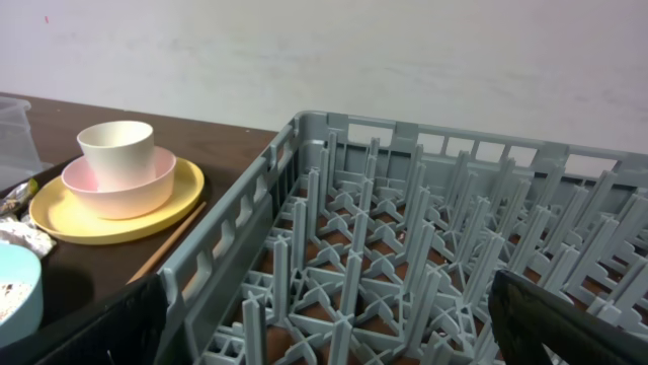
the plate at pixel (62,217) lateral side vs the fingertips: Left.
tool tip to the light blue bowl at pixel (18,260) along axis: 14 centimeters.
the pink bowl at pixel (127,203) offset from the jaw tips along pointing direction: 24 centimeters.
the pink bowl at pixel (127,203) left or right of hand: Left.
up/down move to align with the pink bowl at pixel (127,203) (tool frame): 10 centimeters down.
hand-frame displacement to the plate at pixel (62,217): 29 centimeters left; 12 centimeters down; 24 centimeters forward.
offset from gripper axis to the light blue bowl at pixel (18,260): 25 centimeters left; 10 centimeters down.
